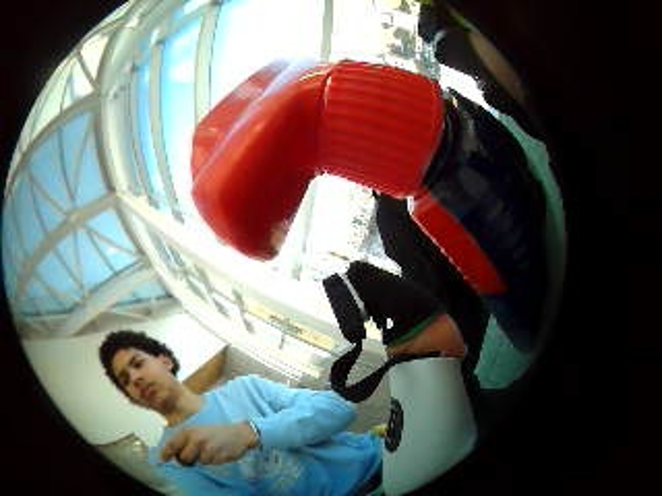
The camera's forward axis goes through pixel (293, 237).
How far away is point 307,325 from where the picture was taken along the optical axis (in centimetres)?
117.5

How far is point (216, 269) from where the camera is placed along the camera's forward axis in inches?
57.44

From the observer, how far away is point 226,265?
4.713 feet

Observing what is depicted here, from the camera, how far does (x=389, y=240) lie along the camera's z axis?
1.278 ft

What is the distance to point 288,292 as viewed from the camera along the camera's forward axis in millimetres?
1245

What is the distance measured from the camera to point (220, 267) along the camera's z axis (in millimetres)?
1405
